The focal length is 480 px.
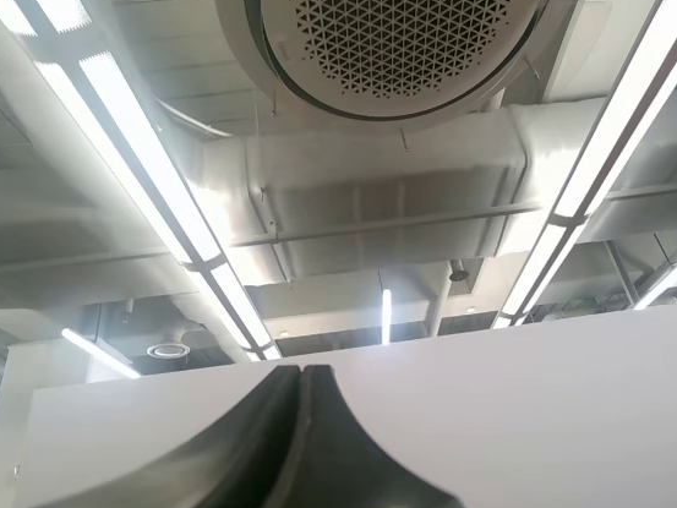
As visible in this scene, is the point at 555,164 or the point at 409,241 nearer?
the point at 555,164

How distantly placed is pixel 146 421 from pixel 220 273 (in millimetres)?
1967

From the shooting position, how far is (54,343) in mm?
4342

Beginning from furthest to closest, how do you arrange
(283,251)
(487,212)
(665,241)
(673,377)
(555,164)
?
(665,241) → (283,251) → (487,212) → (555,164) → (673,377)

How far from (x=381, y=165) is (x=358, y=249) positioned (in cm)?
70.7

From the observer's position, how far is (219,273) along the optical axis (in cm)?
260.6

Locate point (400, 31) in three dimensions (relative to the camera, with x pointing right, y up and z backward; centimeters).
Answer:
(18.6, 66.2, -141.5)

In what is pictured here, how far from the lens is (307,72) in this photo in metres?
1.540

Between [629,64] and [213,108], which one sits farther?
[213,108]

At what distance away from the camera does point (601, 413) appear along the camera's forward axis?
2.051 ft

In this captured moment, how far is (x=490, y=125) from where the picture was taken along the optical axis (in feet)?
7.387

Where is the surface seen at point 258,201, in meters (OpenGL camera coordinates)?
(-0.390, 0.258, -2.372)

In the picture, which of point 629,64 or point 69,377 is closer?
point 629,64

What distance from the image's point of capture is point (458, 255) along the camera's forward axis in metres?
2.971

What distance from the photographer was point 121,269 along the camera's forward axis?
2.774 meters

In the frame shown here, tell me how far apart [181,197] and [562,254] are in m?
2.066

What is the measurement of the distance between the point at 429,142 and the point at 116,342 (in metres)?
3.089

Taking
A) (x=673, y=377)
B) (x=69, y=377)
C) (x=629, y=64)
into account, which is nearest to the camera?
(x=673, y=377)

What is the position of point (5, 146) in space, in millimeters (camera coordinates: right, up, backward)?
(-1638, 530, -2391)

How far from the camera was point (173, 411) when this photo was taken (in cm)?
67.9

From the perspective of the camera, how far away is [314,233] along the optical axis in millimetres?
2654

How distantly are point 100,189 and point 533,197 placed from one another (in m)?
2.132

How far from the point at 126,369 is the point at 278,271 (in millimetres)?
1866
